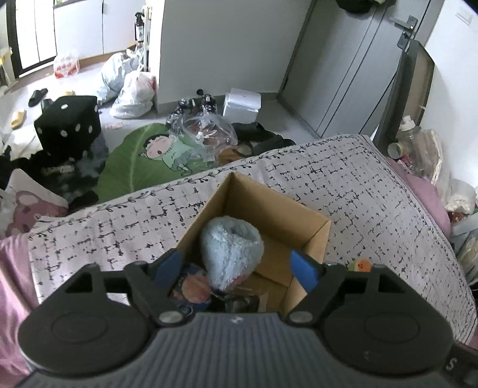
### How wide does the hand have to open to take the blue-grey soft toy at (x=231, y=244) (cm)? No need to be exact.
about 7 cm

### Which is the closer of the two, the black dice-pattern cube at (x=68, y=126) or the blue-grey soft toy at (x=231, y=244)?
the blue-grey soft toy

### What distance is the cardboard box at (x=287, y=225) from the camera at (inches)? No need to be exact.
about 12 in

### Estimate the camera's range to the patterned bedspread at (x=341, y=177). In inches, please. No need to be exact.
about 18 in

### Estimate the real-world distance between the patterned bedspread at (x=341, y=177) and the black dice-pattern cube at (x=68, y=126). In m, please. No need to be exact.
about 1.04 m

